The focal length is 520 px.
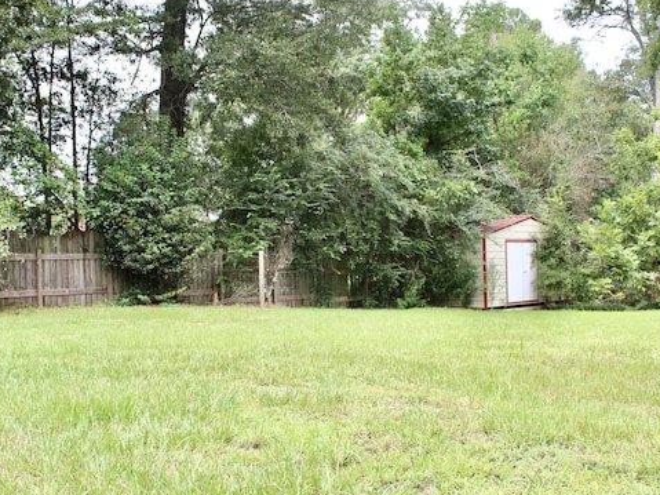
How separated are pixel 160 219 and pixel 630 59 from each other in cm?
2335

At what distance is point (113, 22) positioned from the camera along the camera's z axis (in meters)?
10.7

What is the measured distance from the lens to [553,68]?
1999 cm

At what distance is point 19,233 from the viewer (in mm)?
9517

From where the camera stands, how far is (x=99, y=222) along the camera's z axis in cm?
1069

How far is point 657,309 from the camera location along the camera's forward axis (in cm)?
1207

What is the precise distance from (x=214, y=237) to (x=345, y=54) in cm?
691

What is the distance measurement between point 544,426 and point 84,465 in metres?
1.99

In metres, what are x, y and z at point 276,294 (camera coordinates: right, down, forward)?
(-1.27, 1.10, 12.22)

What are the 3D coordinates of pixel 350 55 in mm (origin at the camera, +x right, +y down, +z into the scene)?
(603, -5656, 15380)

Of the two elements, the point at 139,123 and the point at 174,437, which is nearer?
the point at 174,437

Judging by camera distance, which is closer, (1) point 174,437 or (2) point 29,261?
(1) point 174,437

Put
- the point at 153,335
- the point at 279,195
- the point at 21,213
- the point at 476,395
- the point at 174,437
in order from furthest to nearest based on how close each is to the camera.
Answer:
the point at 279,195
the point at 21,213
the point at 153,335
the point at 476,395
the point at 174,437

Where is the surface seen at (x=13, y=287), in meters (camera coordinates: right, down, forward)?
(-6.17, 0.78, 10.04)

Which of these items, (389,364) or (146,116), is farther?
(146,116)

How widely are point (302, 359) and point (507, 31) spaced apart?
92.9 feet

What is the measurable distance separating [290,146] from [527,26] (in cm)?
2121

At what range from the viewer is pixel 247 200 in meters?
11.8

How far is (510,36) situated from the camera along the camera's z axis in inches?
1005

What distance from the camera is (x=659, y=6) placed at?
531 inches

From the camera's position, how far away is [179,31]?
12734mm

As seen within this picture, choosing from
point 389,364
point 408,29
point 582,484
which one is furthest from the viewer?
point 408,29

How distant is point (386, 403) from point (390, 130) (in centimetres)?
1289
